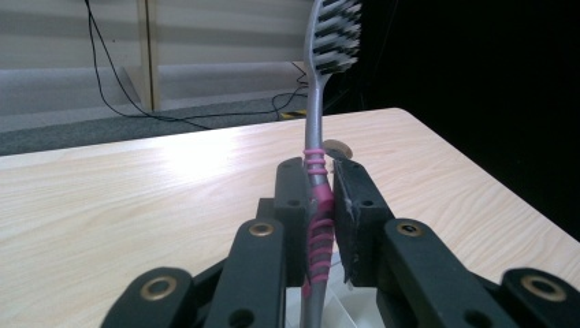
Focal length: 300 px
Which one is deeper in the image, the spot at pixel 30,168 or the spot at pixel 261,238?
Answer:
the spot at pixel 30,168
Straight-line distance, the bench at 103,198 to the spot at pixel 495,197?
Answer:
21.1 inches
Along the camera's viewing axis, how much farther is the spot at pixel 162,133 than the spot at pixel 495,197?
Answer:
36.6 inches
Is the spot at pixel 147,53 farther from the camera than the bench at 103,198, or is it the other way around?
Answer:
the spot at pixel 147,53
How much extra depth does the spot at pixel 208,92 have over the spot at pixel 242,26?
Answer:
12.1 inches
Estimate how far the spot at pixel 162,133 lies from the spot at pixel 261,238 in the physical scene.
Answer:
57.4 inches
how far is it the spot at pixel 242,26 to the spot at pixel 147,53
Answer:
18.4 inches
